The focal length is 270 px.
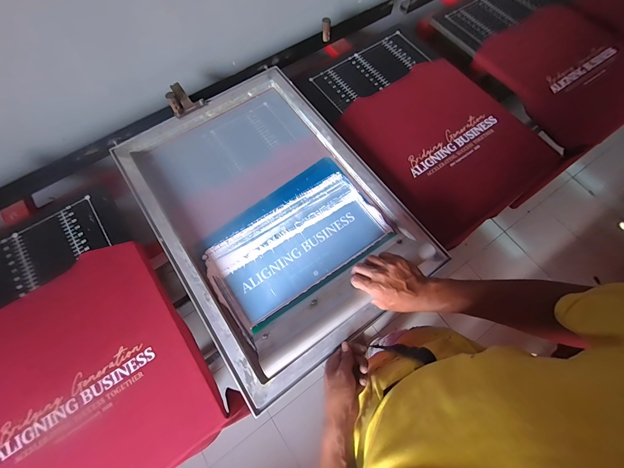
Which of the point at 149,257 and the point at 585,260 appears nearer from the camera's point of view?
the point at 149,257

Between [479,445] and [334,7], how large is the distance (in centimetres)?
104.1

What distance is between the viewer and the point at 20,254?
0.58m

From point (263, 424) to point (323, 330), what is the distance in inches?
37.82

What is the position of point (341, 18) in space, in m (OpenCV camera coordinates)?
(0.092, -0.679, 0.861)

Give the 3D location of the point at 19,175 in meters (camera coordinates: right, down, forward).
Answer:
(-0.735, -0.147, 0.696)

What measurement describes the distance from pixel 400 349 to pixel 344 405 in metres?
0.15

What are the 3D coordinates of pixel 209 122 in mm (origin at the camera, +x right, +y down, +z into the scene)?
(-261, -282, 697)

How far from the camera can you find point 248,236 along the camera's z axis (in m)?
0.60

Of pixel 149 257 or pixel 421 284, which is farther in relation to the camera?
pixel 149 257

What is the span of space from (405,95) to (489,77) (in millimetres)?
289

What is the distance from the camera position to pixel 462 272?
1.37m

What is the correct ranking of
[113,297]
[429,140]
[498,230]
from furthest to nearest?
1. [498,230]
2. [429,140]
3. [113,297]

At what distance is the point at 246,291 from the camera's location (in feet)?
1.82

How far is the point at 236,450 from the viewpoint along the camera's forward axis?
1.11 m

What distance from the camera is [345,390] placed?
417mm

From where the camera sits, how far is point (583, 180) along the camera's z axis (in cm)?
198.1

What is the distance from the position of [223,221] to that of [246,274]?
0.14m

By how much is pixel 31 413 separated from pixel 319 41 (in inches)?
41.22

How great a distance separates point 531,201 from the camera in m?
1.41

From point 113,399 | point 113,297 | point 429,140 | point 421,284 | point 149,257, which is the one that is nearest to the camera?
point 421,284

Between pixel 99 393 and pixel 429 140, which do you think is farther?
pixel 429 140

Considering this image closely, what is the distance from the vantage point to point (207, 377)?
51.0 cm
